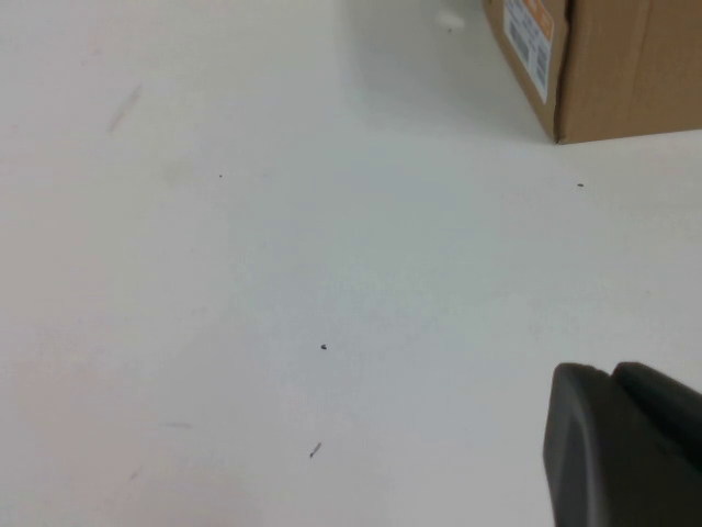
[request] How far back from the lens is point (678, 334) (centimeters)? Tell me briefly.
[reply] About 25.8cm from the camera.
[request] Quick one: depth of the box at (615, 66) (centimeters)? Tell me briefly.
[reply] Estimated at 31.7cm.
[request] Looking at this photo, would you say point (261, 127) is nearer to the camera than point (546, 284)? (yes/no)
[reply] no
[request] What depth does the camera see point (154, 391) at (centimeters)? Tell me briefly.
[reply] Close to 25.7cm.
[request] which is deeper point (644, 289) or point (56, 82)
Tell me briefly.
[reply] Point (56, 82) is further.
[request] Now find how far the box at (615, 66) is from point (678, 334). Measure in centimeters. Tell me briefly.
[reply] It comes to 13.5cm.
